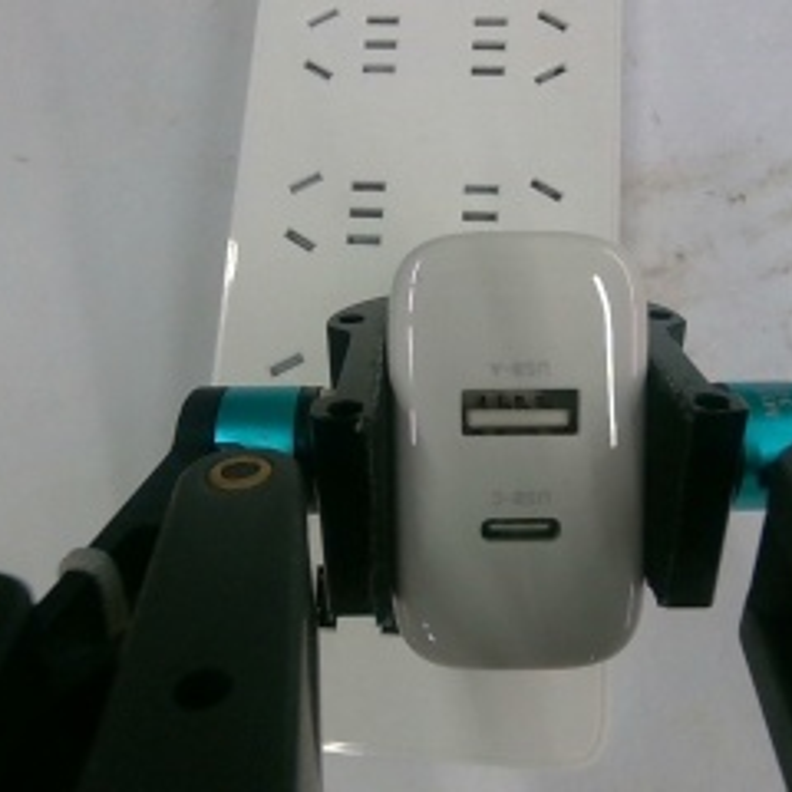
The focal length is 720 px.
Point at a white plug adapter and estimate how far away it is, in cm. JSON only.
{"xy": [516, 305], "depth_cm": 9.4}
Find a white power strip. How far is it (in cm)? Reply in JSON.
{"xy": [430, 123], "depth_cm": 16.2}
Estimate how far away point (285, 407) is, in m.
0.092
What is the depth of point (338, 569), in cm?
8.9
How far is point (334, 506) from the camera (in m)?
0.085
